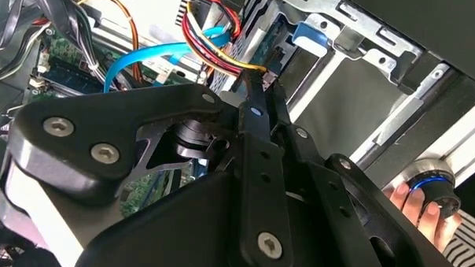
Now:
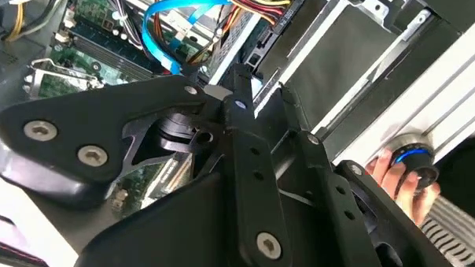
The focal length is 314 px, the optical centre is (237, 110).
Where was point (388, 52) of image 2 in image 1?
[397, 112]
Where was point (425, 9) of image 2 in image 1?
[442, 63]
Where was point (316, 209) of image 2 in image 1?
on the gripper
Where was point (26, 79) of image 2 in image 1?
[2, 128]
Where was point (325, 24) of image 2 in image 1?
[319, 80]
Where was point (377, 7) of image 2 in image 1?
[382, 60]
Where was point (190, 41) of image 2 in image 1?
[177, 76]
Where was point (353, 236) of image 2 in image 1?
on the gripper
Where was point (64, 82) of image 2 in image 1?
hidden
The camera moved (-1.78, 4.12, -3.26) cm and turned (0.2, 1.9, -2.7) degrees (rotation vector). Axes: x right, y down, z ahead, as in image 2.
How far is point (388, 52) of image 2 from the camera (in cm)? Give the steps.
Same point in image 1: (397, 112)
Lens distortion: small
Without the rotation = (397, 112) rotated by (-0.2, -1.9, 2.7) degrees = (384, 120)
Disparity in y = 120 − 52 = 68 px
Pixels from centre = 120 − 110 = 10 px
Depth = (focal length × move down − pixels from centre × move ahead) / disparity = (314 × 4.12 − 10 × (-3.26)) / 68 = (1293.68 − (-32.6)) / 68 = 1326.28 / 68 = 19.5 cm
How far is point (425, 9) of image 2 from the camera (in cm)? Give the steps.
Same point in image 1: (442, 63)
Lens distortion: small
Without the rotation = (442, 63) rotated by (-0.2, -1.9, 2.7) degrees = (429, 74)
Disparity in y = 74 − 9 = 65 px
Pixels from centre = 74 − 110 = -36 px
Depth = (focal length × move down − pixels from centre × move ahead) / disparity = (314 × 4.12 − (-36) × (-3.26)) / 65 = (1293.68 − 117.36) / 65 = 1176.32 / 65 = 18.1 cm
